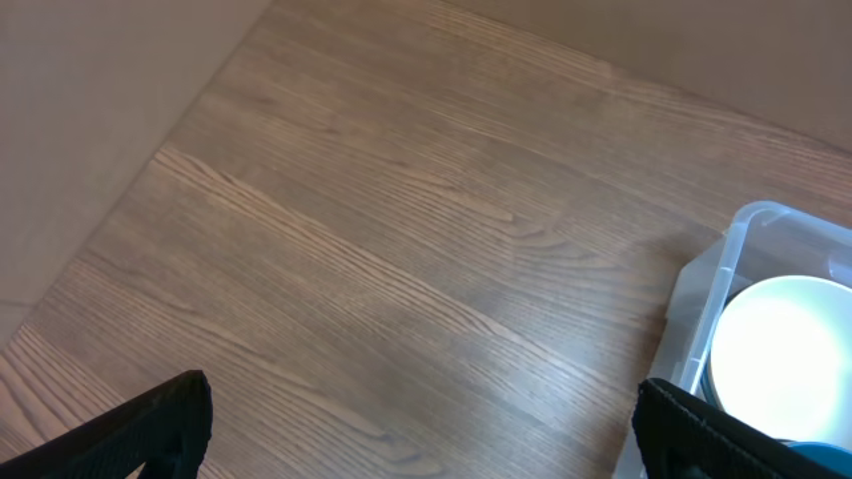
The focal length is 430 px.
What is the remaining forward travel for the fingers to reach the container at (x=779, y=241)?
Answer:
267 millimeters
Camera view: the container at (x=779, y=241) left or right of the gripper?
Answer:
right
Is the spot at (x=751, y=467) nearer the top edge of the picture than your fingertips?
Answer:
no
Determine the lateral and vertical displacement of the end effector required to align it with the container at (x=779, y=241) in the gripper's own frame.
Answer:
308 millimeters right, then 93 millimeters down
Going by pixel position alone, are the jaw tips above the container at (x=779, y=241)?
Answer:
no
